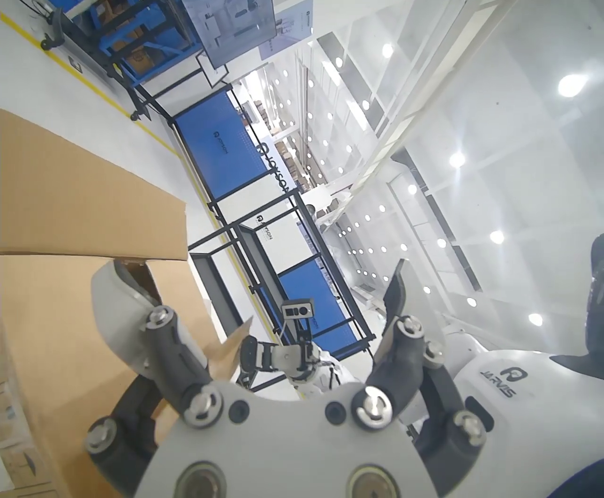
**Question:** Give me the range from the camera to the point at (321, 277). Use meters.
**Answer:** approximately 3.138 m

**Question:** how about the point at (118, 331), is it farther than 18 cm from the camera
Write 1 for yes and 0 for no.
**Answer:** 0

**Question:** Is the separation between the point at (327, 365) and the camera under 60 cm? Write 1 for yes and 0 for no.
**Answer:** 1

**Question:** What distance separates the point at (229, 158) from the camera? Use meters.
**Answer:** approximately 3.140 m

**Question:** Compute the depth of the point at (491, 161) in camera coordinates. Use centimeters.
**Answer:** approximately 411.0 cm

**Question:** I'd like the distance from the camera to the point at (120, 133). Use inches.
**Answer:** approximately 73.6 in

